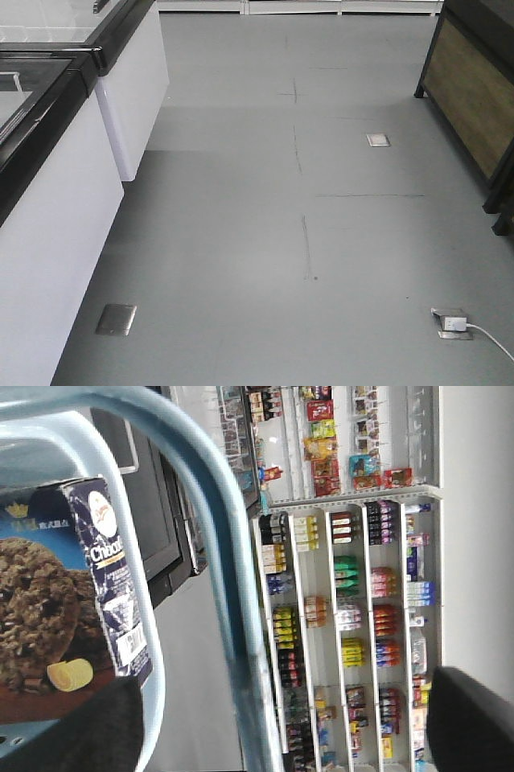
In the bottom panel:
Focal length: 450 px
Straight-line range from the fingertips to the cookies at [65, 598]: 15.6 centimeters.
